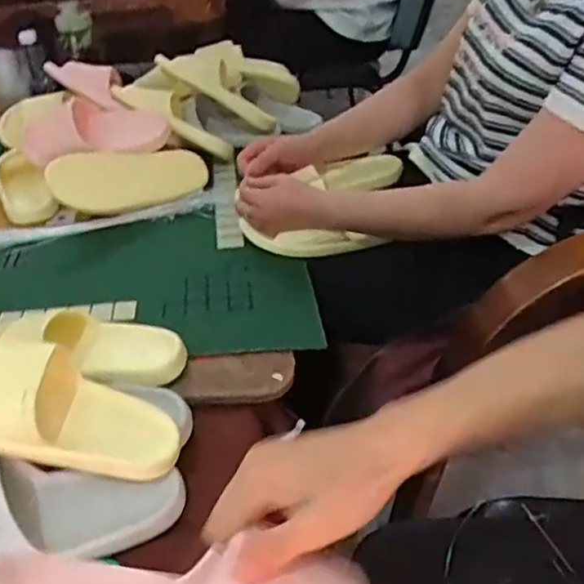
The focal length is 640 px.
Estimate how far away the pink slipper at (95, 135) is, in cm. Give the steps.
Edges: (20, 145), (168, 123)
Real size across the view ~ 25.8 cm
Size in pixels = sqrt((168 - 20)**2 + (145 - 123)**2) = 150 px
Distance = focal length * real size / size in pixels = 640 * 25.8 / 150 = 110.1 cm
